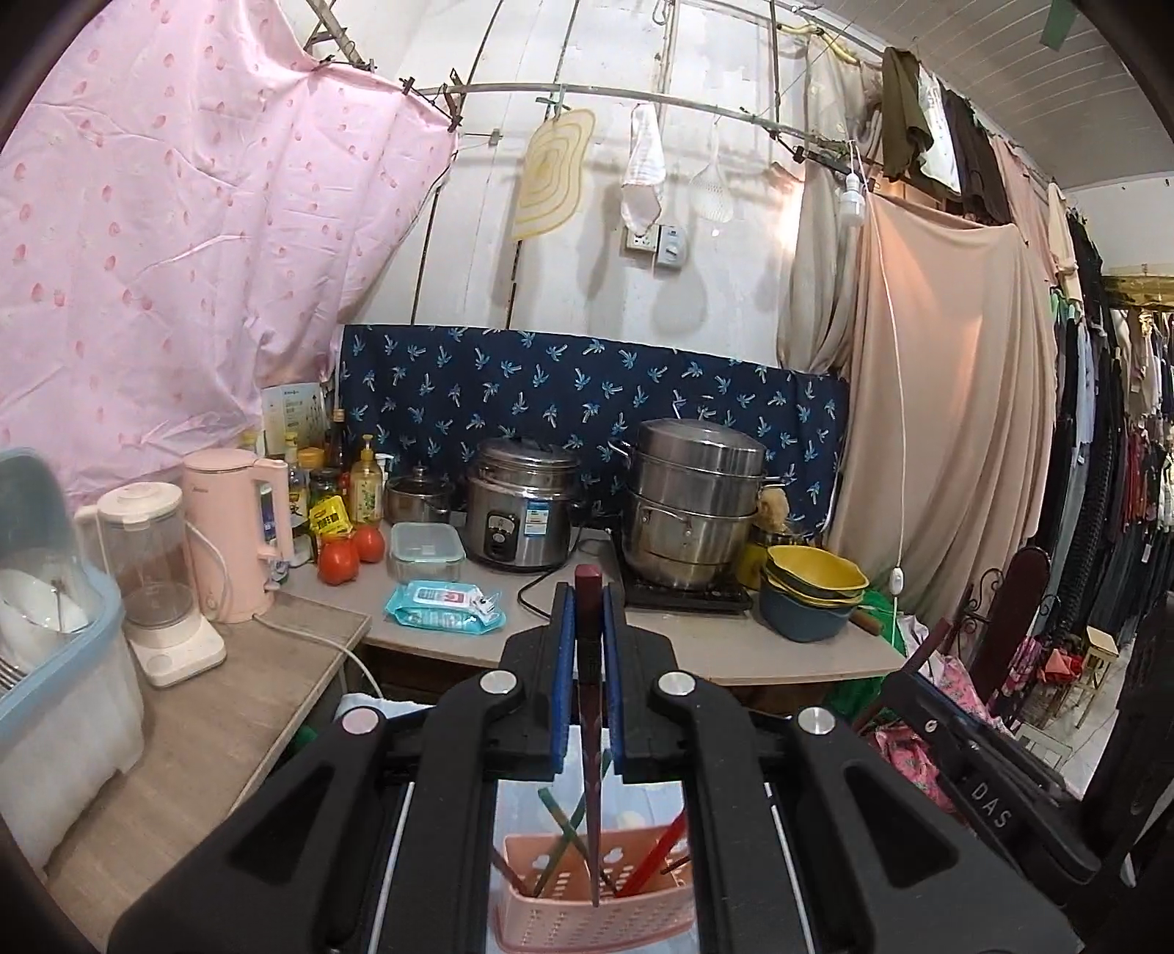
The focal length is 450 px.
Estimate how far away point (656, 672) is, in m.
0.085
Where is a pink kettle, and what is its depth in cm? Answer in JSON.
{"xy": [235, 529], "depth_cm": 50.3}
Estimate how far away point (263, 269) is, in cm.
70.9
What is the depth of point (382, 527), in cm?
103.1
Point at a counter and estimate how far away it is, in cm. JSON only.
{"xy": [734, 646], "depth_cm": 78.5}
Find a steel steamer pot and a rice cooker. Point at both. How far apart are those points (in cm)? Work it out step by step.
Steel steamer pot: pixel (694, 500), depth ≈ 85.2 cm
Rice cooker: pixel (522, 514), depth ≈ 92.1 cm
Difference across the image ≈ 34.2 cm
Depth difference = 92.1 - 85.2 = 6.9 cm
Total distance = √(difference across the image² + depth difference²) = √(34.2² + 6.9²) = 34.9 cm
